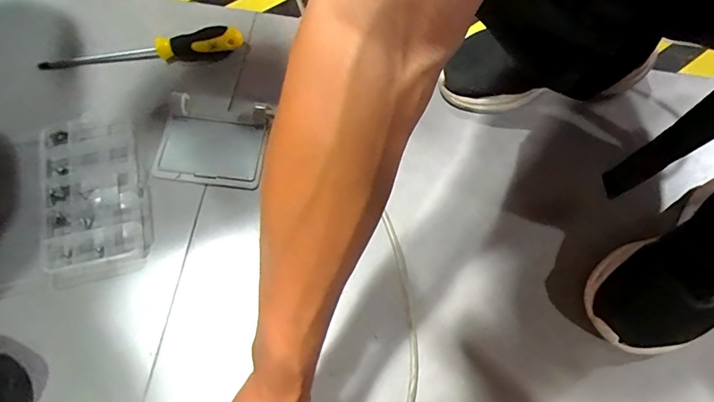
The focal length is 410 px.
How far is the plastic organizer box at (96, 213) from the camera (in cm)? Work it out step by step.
Opposite edges: (85, 119), (85, 282)
Actual size parallel to the image plane ~ 17.9 cm
Size in pixels = 282 - 119 = 163 px
Depth = focal length * actual size / size in pixels = 410 * 17.9 / 163 = 45.0 cm
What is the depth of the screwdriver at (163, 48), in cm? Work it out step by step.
Opposite edges: (39, 69), (243, 39)
Actual size parallel to the image plane ~ 25.3 cm
Size in pixels = sqrt((243 - 39)**2 + (69 - 39)**2) = 206 px
Depth = focal length * actual size / size in pixels = 410 * 25.3 / 206 = 50.4 cm
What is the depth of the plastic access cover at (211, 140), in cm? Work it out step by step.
Opposite edges: (162, 133), (264, 148)
Actual size parallel to the image plane ~ 11.9 cm
Size in pixels = sqrt((264 - 162)**2 + (148 - 133)**2) = 103 px
Depth = focal length * actual size / size in pixels = 410 * 11.9 / 103 = 47.4 cm
